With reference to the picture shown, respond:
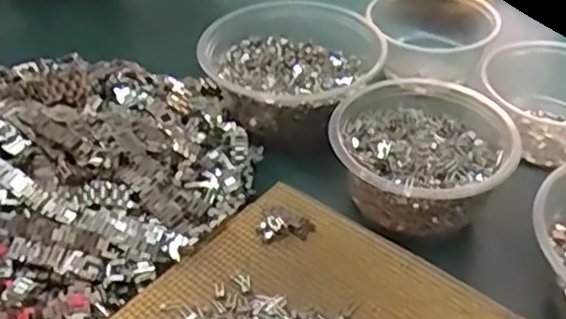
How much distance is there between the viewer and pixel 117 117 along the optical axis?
436 millimetres

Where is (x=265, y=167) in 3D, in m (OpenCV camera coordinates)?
(-0.012, 0.006, 0.463)

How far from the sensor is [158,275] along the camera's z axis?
0.386 m

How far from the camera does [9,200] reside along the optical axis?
38.8 centimetres

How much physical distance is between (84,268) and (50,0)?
1.350 ft

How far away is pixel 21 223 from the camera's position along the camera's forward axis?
15.14 inches

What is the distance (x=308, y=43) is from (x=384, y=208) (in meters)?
0.190

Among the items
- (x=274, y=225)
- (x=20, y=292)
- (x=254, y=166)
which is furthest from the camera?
(x=254, y=166)

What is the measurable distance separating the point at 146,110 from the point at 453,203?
0.215 metres

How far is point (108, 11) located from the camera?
28.90 inches

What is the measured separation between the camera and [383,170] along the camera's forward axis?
1.298 ft

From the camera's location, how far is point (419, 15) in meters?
0.589

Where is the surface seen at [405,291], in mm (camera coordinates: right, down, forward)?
(70, 75, 377)

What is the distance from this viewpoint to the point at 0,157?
1.320 ft

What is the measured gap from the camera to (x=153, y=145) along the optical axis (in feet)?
1.378

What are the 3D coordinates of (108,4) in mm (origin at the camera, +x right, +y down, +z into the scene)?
(-190, -170, 731)

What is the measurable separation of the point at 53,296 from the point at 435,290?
21.6 cm

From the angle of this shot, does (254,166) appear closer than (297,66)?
Yes

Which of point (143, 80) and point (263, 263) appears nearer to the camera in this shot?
point (263, 263)

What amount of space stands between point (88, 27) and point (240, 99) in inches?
13.46

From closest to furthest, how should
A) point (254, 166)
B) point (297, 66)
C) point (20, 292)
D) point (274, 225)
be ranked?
point (20, 292) < point (274, 225) < point (254, 166) < point (297, 66)

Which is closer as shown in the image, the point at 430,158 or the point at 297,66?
the point at 430,158

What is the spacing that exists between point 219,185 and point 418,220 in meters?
0.130
